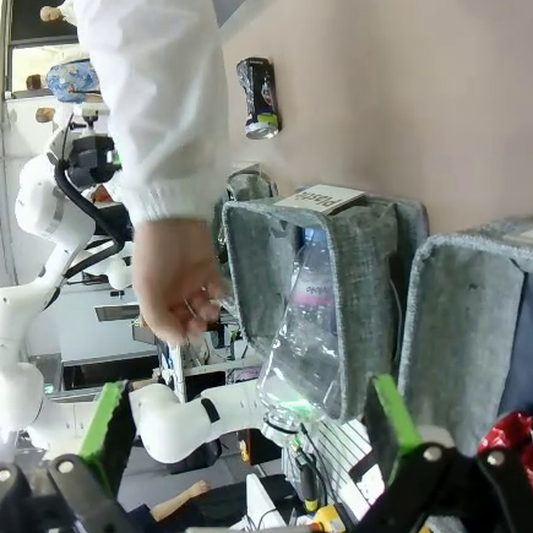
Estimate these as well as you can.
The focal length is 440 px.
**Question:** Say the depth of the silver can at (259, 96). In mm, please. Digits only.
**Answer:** 670

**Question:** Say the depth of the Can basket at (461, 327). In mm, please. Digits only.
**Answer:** 320

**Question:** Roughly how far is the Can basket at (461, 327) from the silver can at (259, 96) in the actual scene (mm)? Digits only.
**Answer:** 492

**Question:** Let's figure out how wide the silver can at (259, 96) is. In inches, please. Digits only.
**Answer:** 1.9

